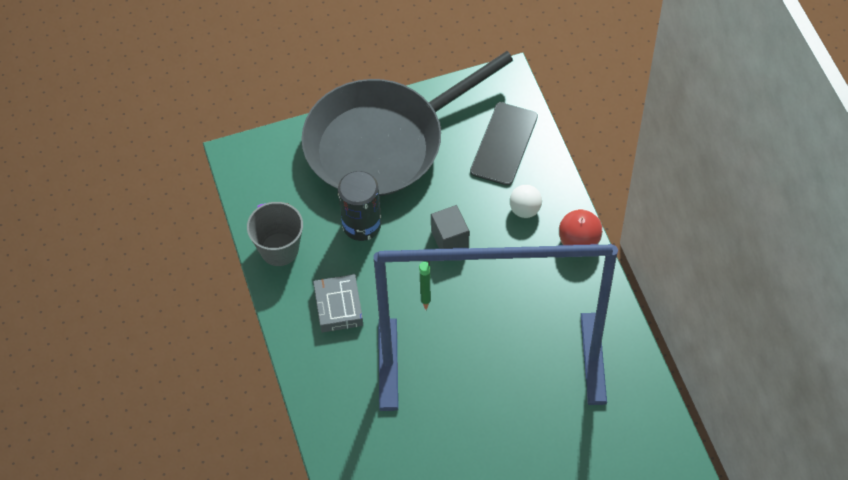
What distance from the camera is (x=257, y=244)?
2.54 m

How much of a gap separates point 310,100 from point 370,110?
1085mm

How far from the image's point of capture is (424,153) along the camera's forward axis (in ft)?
8.91

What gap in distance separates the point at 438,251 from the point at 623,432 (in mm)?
475

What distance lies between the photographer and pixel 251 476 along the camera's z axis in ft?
10.94

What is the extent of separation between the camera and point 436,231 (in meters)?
2.59

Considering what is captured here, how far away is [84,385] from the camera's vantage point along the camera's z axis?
344.9 cm

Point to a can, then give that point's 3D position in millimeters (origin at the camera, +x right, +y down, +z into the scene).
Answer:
(359,205), at (-104, -56, 2532)

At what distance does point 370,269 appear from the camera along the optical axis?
260.5cm

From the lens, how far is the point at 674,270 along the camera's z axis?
3.26m

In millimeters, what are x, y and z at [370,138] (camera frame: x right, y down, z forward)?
(-93, -177, 2734)

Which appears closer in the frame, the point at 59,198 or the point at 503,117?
the point at 503,117

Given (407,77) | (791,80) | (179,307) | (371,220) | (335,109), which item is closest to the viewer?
(791,80)

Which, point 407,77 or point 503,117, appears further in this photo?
point 407,77

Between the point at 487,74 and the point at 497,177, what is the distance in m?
0.19

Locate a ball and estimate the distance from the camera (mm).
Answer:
(525, 201), 2607 mm

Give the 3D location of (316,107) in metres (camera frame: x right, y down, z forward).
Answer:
(-0.187, -0.230, 2.723)

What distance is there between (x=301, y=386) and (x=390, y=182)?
406mm

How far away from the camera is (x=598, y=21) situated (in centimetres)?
393.5
